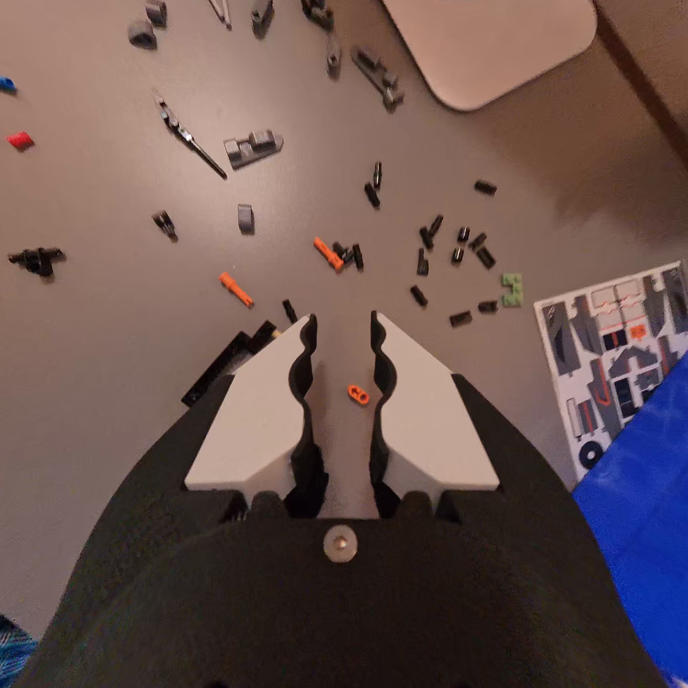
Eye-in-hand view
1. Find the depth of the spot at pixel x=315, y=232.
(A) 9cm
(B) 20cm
B
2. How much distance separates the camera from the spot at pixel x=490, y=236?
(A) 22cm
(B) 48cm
A
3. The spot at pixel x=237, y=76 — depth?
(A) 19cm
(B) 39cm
A
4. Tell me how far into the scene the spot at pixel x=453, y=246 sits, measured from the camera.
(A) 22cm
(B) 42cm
A
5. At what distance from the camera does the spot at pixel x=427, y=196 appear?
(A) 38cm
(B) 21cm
B
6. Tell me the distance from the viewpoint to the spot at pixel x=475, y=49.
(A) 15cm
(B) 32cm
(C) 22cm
C
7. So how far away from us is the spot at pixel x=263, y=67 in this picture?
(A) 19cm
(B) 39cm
A
